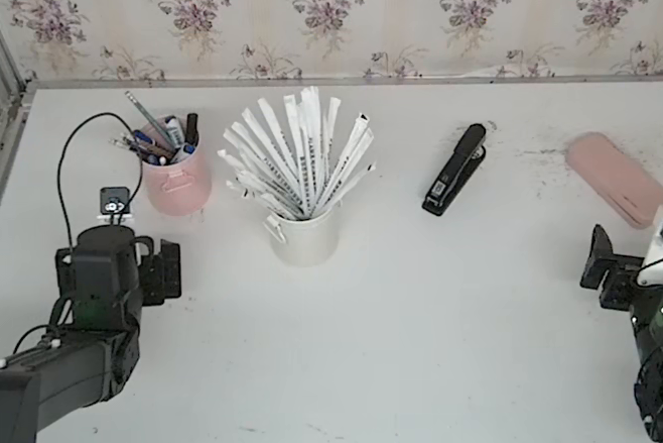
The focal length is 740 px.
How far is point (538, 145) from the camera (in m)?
1.15
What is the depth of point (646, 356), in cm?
76.4
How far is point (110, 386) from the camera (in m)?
0.68
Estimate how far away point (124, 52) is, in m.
1.23
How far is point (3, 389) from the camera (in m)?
0.48
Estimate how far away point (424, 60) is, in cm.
125.4
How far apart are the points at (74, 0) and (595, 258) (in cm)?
84.5
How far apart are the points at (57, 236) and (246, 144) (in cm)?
27.1
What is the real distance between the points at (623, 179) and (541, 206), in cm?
13.6
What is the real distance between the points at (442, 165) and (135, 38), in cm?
54.3
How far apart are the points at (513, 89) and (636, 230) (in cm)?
32.7
